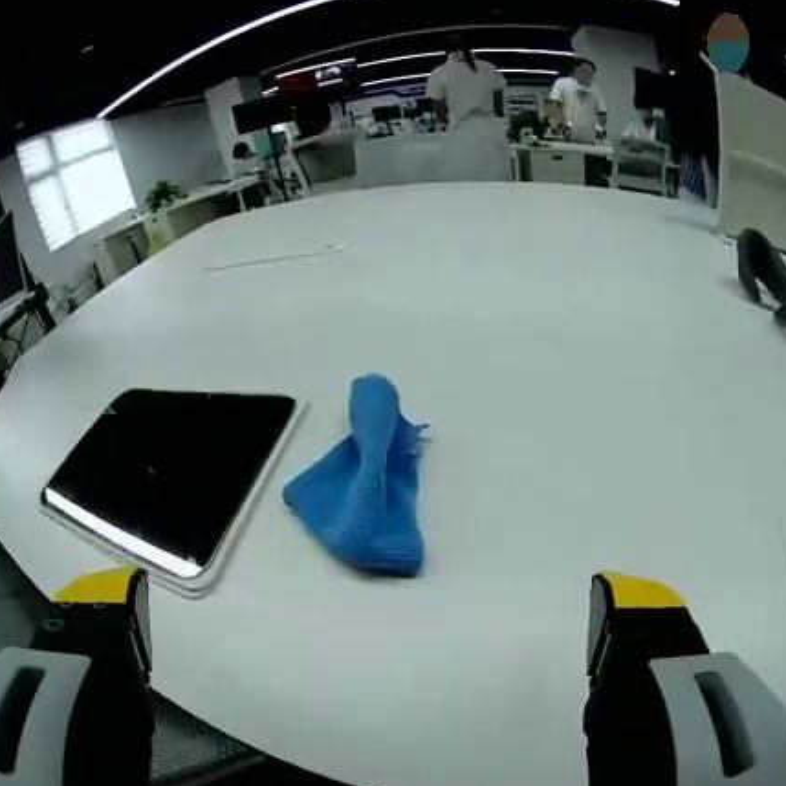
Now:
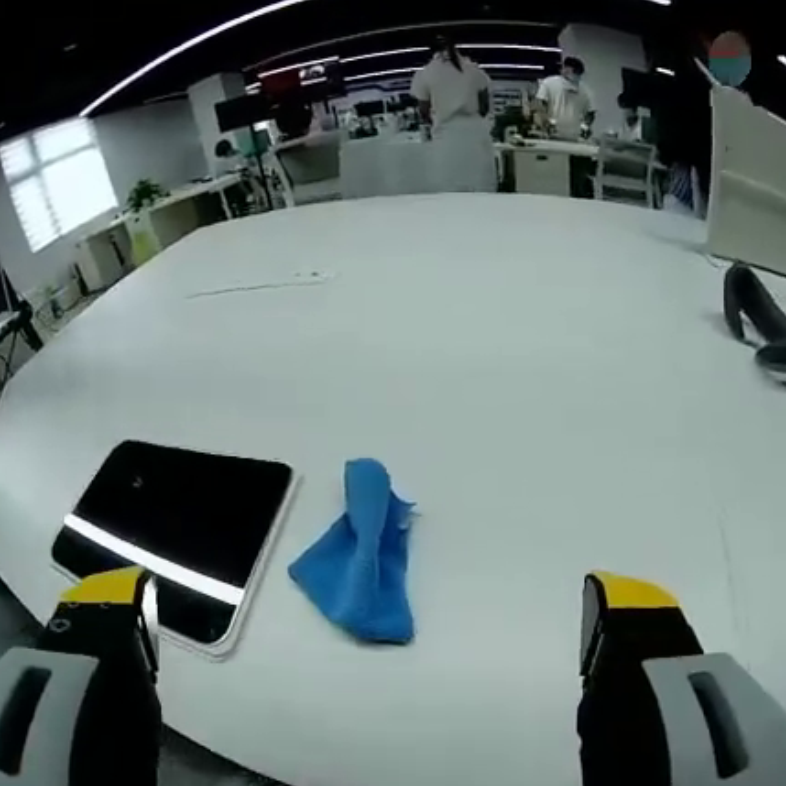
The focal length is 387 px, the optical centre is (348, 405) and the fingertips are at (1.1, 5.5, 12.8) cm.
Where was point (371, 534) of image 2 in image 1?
[377, 449]
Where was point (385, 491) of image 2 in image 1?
[393, 410]
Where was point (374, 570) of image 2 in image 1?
[380, 488]
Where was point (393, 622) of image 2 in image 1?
[400, 542]
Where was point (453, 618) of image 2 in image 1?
[467, 553]
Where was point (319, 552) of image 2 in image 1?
[318, 474]
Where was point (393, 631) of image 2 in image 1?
[399, 552]
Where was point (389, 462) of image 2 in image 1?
[398, 381]
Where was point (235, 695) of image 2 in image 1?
[212, 638]
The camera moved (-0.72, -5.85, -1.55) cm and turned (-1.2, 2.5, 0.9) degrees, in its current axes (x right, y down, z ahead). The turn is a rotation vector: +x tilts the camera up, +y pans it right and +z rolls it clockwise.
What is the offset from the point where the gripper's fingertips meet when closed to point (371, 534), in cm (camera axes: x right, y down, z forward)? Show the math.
Same point in image 1: (377, 449)
Lens distortion: small
Without the rotation = (377, 449) rotated by (1.2, -2.5, -0.9) degrees = (361, 440)
Parallax in y = 440 - 534 = -94 px
Pixels from centre = 440 - 405 = 35 px
Depth = (focal length * move down - pixels from centre * move ahead) / parallax = (387 * (-5.85) - 35 * (-1.55)) / (-94) = (-2263.95 - (-54.25)) / (-94) = -2209.7 / (-94) = 23.5 cm
Right of the camera ~ 1.4 cm
Down from the camera ~ 8.2 cm
Offset = (right, down, depth) - fingertips = (1.4, 8.2, 23.5) - (1.1, 5.5, 12.8) = (0.3, 2.7, 10.7) cm
Would the fingertips close on that exact spot? no
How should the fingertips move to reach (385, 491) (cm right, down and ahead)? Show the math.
Same point in image 1: (393, 410)
Lens distortion: small
Without the rotation = (393, 410) rotated by (1.2, -2.5, -0.9) degrees = (376, 401)
Parallax in y = 401 - 491 = -90 px
Pixels from centre = 401 - 405 = -4 px
Depth = (focal length * move down - pixels from centre * move ahead) / parallax = (387 * (-5.85) - (-4) * (-1.55)) / (-90) = (-2263.95 - 6.2) / (-90) = -2270.15 / (-90) = 25.2 cm
Right of the camera ~ 2.5 cm
Down from the camera ~ 5.8 cm
Offset = (right, down, depth) - fingertips = (2.5, 5.8, 25.2) - (1.1, 5.5, 12.8) = (1.4, 0.3, 12.4) cm
Would the fingertips close on that exact spot? no
